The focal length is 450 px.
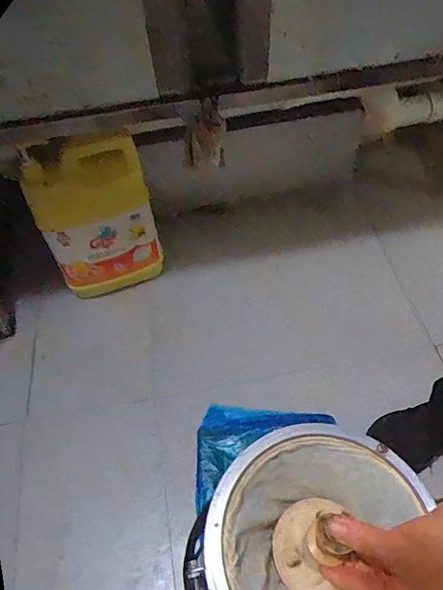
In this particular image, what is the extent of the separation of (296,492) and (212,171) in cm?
68.4

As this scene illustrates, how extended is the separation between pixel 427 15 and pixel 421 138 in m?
0.660

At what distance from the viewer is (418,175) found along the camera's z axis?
128.1 centimetres

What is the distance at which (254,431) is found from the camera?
2.729 feet

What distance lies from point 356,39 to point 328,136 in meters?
0.460

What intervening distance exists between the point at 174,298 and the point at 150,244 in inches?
6.38

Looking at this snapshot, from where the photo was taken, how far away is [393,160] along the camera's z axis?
4.075 ft

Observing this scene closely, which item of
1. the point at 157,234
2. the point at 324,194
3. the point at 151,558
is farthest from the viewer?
the point at 324,194

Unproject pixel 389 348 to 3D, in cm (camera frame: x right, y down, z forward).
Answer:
(38.0, 12.1, 102.0)

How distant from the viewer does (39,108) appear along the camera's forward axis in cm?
59.9

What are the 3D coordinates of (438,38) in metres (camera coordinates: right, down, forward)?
(0.313, -0.370, 0.653)

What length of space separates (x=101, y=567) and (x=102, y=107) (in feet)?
2.358

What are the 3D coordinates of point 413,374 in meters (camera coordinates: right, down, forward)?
(0.413, 0.172, 0.975)

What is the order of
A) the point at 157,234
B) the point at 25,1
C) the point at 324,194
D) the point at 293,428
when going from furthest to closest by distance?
the point at 324,194, the point at 157,234, the point at 293,428, the point at 25,1

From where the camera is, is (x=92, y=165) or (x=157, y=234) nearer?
(x=92, y=165)

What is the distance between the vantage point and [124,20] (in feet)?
1.397

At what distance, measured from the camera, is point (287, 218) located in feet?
3.908

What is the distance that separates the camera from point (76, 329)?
1.020m

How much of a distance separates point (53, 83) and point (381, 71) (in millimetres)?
459

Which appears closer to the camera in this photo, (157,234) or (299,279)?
(157,234)

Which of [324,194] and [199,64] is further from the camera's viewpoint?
[324,194]

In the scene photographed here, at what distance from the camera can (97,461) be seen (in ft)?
2.782

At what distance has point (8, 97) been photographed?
0.569m
